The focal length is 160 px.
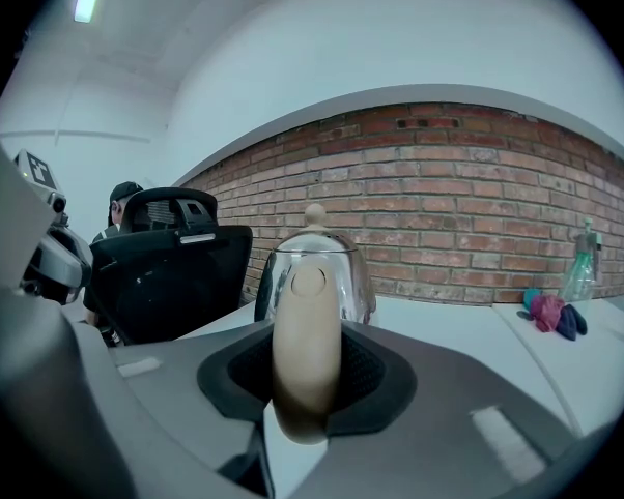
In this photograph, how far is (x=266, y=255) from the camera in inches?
32.11

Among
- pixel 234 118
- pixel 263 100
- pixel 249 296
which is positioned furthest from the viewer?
pixel 249 296

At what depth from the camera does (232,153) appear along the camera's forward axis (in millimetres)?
787

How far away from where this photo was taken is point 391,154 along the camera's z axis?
18.32 inches

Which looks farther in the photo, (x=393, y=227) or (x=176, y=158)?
(x=176, y=158)

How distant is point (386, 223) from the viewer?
516 mm

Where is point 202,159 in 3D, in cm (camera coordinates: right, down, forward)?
(-72.9, -58.7, 82.7)

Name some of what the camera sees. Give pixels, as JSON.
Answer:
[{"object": "steel kettle", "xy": [317, 272]}]

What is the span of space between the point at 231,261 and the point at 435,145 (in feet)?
2.658

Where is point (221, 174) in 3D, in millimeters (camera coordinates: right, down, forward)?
(-640, -523, 947)

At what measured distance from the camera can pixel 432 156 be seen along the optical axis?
39.9cm

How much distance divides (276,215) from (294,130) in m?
0.423

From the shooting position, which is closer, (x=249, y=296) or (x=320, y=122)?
(x=320, y=122)

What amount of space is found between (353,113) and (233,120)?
0.627m

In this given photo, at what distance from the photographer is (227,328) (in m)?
0.369

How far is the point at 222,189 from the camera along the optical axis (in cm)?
95.8

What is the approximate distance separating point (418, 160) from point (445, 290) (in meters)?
0.456

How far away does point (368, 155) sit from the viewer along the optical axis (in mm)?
503
